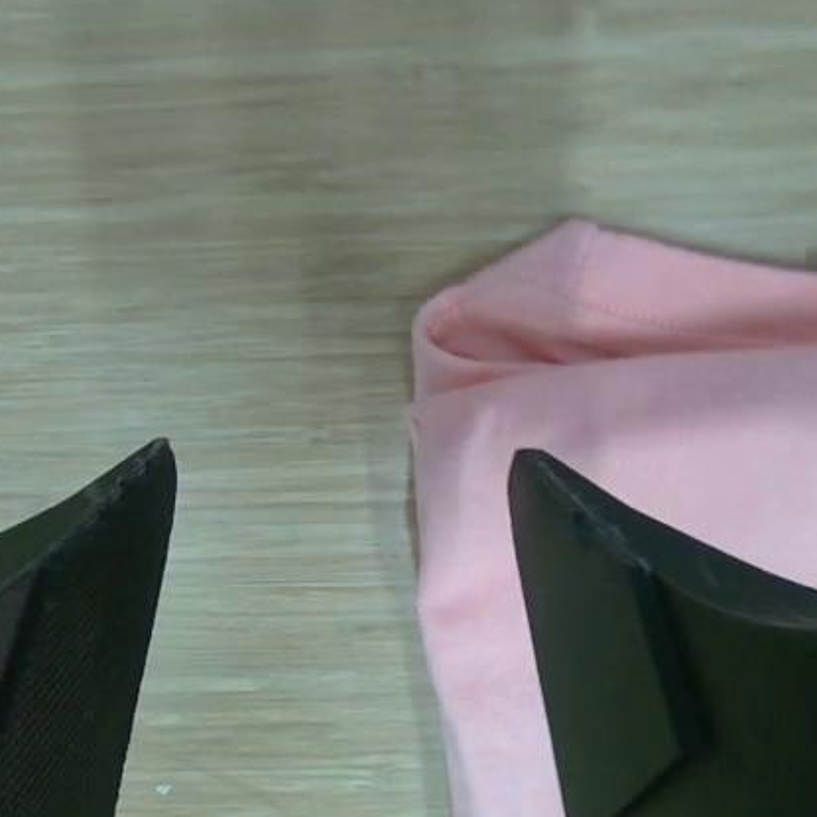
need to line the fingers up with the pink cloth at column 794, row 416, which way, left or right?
It's right for the pink cloth at column 794, row 416.
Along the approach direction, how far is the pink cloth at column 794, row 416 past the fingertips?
The pink cloth at column 794, row 416: 3.3 centimeters.
